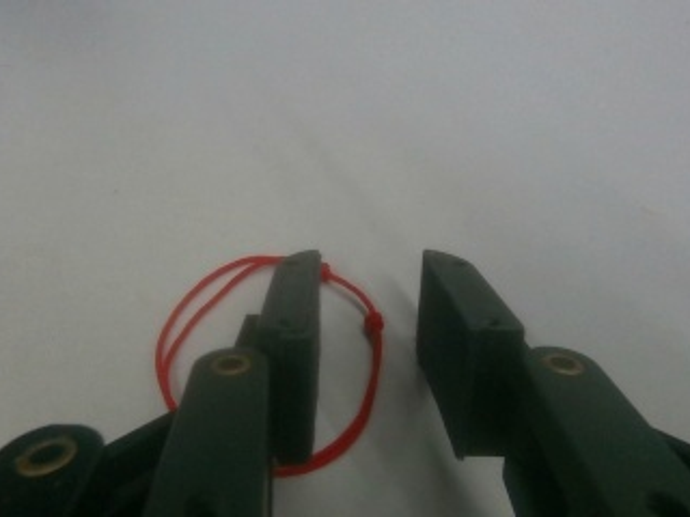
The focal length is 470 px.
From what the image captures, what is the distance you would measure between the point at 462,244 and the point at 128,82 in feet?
0.403

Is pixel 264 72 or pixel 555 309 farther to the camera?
pixel 264 72

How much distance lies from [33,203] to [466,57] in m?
0.148

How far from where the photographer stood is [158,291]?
120 mm

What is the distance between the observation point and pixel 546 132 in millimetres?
150

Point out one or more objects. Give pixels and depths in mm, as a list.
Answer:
- small knot (371, 322): 116 mm

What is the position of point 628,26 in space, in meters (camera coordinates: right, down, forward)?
(0.106, -0.087, 0.177)

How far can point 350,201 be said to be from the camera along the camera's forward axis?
0.443 ft

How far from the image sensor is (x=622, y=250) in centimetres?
12.9

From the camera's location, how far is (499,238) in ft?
0.428

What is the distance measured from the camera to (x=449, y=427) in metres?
0.079

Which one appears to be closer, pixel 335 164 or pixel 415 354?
pixel 415 354

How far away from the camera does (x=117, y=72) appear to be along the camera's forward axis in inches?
6.26

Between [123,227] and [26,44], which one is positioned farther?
[26,44]

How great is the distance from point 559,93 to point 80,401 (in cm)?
16.8

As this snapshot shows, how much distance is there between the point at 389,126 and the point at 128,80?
90 mm

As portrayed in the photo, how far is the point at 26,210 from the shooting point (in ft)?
0.428

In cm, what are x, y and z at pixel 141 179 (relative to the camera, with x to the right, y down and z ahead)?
(-6.0, -2.3, 13.7)
